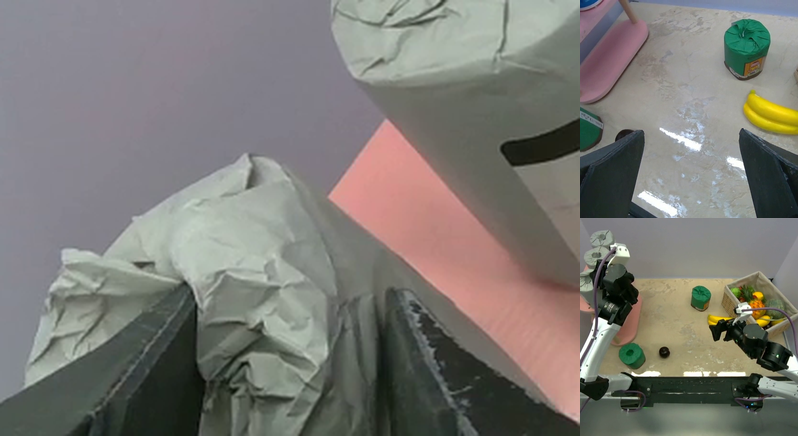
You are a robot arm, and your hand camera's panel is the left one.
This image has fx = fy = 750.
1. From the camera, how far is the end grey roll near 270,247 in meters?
roughly 0.120m
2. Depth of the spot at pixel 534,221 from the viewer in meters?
roughly 0.205m
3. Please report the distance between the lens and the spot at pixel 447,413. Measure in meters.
roughly 0.082m
